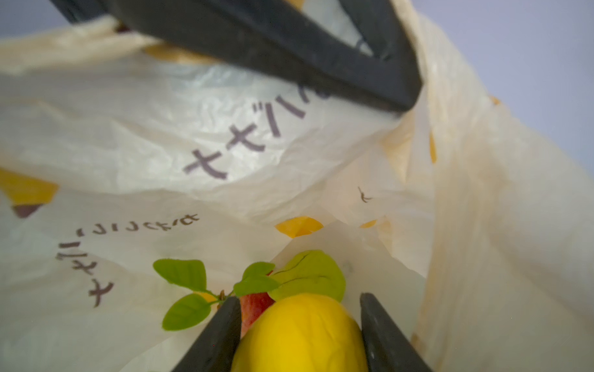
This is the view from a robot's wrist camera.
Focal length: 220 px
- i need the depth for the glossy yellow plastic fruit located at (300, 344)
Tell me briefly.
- 2.9 inches.
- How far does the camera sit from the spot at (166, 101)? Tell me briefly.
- About 2.2 inches from the camera.
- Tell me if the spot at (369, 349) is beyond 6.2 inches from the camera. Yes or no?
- no
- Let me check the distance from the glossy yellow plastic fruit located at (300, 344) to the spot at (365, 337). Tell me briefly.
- About 1.1 inches.
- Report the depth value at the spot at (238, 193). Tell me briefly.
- The depth is 2.7 inches.
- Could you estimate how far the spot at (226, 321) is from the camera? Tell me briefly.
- Its depth is about 3.1 inches.
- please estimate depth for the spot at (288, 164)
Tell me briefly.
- Approximately 2.6 inches.
